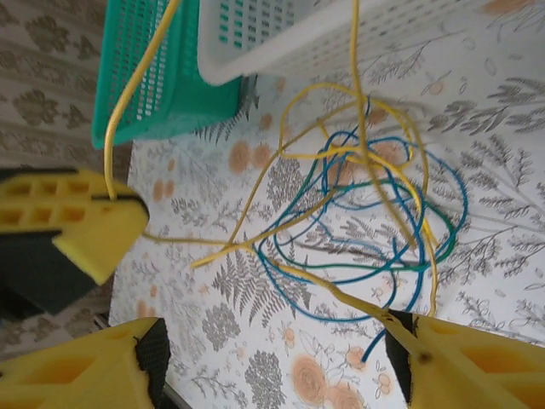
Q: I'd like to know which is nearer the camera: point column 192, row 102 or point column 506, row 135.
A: Point column 506, row 135
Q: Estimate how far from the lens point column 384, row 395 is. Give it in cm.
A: 24.4cm
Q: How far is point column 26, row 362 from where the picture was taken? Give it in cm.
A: 6.7cm
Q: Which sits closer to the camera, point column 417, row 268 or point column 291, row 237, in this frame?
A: Point column 417, row 268
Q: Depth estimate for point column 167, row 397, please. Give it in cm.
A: 45.2cm
